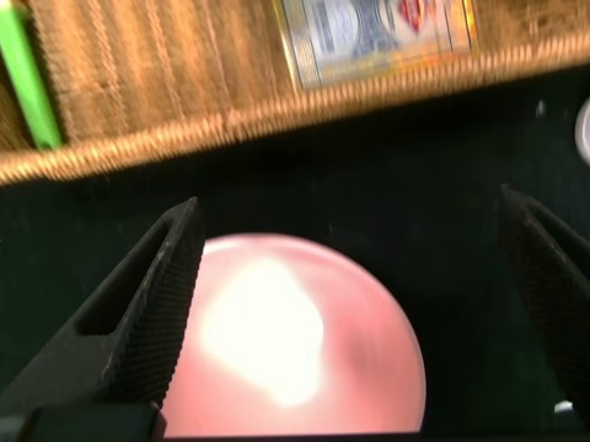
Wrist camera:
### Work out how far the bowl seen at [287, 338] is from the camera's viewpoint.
It's 24 cm away.

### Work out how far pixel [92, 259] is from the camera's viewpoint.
It's 24 cm away.

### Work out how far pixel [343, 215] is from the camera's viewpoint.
It's 24 cm away.

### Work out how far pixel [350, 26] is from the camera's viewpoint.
It's 19 cm away.

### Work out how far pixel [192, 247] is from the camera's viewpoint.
It's 11 cm away.

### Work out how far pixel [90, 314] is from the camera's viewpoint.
It's 8 cm away.

